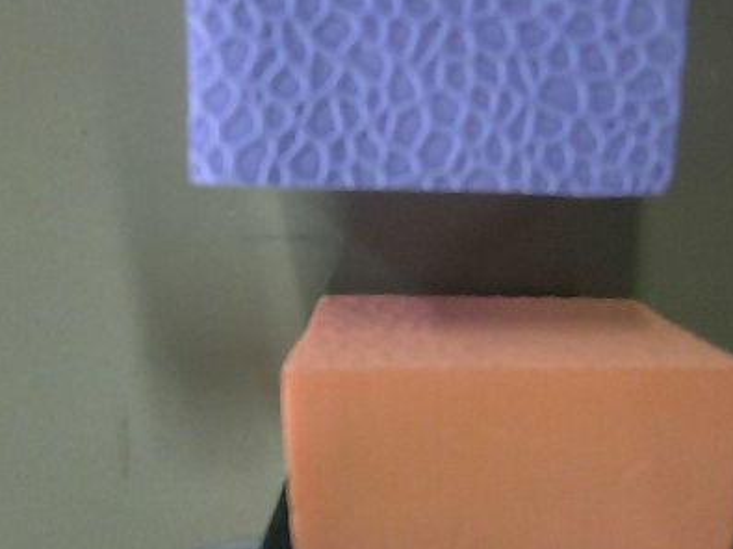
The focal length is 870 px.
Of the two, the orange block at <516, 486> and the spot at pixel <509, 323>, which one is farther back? spot at pixel <509, 323>
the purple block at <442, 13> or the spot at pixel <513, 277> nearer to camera purple block at <442, 13>
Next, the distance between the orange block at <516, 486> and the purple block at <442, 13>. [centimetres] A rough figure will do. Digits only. 6
